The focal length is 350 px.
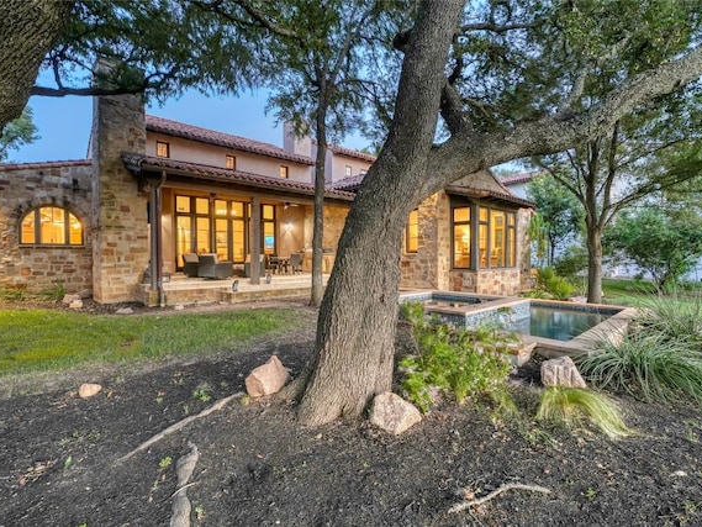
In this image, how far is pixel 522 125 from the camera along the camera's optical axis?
289 centimetres

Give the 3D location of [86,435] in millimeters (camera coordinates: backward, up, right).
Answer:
(-2811, -1335, -2050)

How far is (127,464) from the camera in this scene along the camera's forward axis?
241 cm

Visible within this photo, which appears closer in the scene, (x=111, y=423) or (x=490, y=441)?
(x=490, y=441)

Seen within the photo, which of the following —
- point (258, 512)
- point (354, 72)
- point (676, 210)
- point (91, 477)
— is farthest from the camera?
point (676, 210)

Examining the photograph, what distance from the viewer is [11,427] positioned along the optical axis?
2.97 meters

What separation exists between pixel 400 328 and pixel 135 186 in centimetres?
780

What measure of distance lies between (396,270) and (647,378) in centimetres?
271

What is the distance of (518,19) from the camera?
6.05 metres

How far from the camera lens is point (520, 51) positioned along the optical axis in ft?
20.9

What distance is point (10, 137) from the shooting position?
18.4 m

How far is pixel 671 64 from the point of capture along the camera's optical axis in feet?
10.2

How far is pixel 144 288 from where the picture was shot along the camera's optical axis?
29.2ft

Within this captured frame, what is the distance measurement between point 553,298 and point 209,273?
10.5 m

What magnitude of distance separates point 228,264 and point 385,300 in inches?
341

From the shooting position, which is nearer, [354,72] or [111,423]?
[111,423]

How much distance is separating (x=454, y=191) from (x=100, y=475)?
10.8 m

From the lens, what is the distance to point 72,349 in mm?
4933

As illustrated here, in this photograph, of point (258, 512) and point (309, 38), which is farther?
point (309, 38)

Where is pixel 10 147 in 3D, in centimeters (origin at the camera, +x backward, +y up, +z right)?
(-1937, 618, -1809)

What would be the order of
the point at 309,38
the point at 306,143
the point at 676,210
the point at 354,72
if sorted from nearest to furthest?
the point at 309,38 → the point at 354,72 → the point at 676,210 → the point at 306,143

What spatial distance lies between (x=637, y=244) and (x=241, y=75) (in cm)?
1438

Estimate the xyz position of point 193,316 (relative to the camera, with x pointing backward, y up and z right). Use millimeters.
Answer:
(-7219, -1071, -3180)
